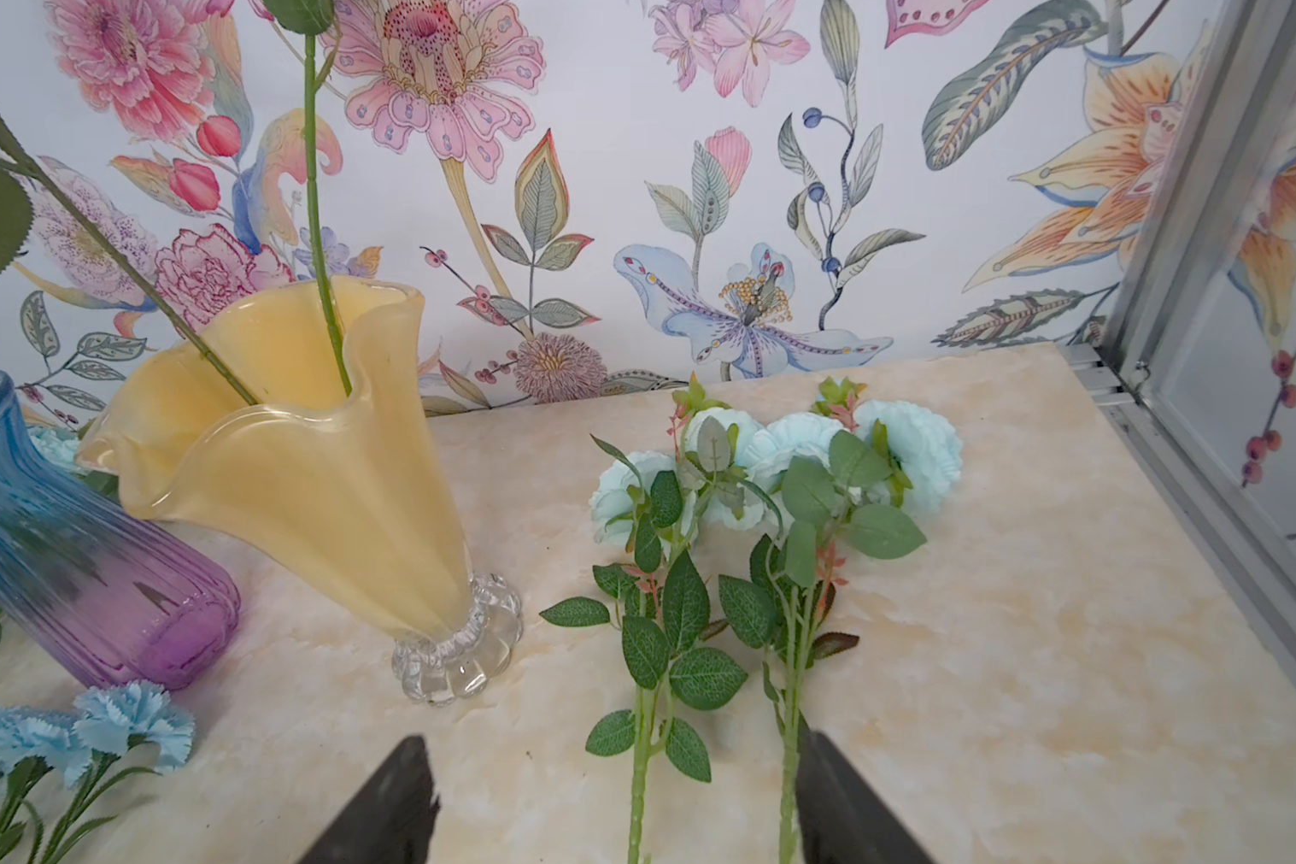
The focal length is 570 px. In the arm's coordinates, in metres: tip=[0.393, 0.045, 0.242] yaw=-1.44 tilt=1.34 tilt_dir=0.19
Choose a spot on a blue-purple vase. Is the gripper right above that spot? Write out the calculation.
Blue-purple vase: pixel (49, 561)
Spot straight below the gripper: below the picture
Offset right in the picture ≈ -0.388 m
Offset up in the picture ≈ 0.187 m
Picture right, in the arm's axes = (cos(yaw), sin(yaw)) = (cos(-1.44), sin(-1.44)) = (0.130, -0.991)
Picture up, in the arm's axes = (-sin(yaw), cos(yaw)) = (0.991, 0.130)
Move = offset right * picture right + offset up * picture up = -0.388 * (0.130, -0.991) + 0.187 * (0.991, 0.130) = (0.135, 0.409) m
Goal = tip + move = (0.393, 0.045) + (0.135, 0.409) = (0.528, 0.454) m
Length of the move = sqrt(0.135^2 + 0.409^2) = 0.431 m
Lined up (within 0.02 m)? 0.431 >= 0.02, so no
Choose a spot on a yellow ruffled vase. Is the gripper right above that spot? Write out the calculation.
Yellow ruffled vase: pixel (308, 473)
Spot straight below the gripper: below the picture
Offset right in the picture ≈ -0.132 m
Offset up in the picture ≈ 0.126 m
Picture right, in the arm's axes = (cos(yaw), sin(yaw)) = (cos(-1.44), sin(-1.44)) = (0.130, -0.991)
Picture up, in the arm's axes = (-sin(yaw), cos(yaw)) = (0.991, 0.130)
Move = offset right * picture right + offset up * picture up = -0.132 * (0.130, -0.991) + 0.126 * (0.991, 0.130) = (0.108, 0.147) m
Goal = tip + move = (0.393, 0.045) + (0.108, 0.147) = (0.501, 0.192) m
Length of the move = sqrt(0.108^2 + 0.147^2) = 0.182 m
Lined up (within 0.02 m)? 0.182 >= 0.02, so no
